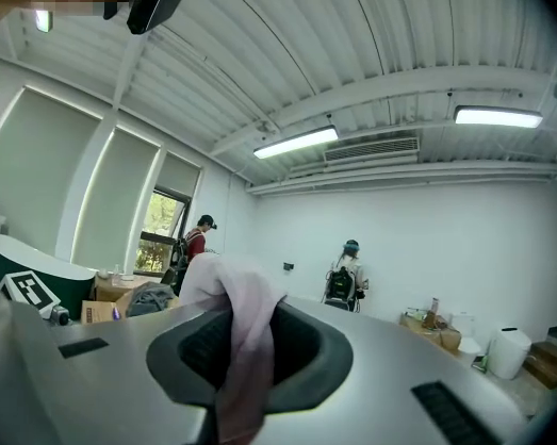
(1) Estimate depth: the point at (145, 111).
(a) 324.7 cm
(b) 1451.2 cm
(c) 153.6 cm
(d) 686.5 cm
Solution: c
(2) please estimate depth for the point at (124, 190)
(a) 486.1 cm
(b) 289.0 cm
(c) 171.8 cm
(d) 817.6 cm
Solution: c
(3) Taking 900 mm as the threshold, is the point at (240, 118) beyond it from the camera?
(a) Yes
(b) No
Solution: a
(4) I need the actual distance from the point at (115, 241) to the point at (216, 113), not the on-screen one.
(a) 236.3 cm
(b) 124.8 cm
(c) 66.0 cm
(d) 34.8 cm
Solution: a
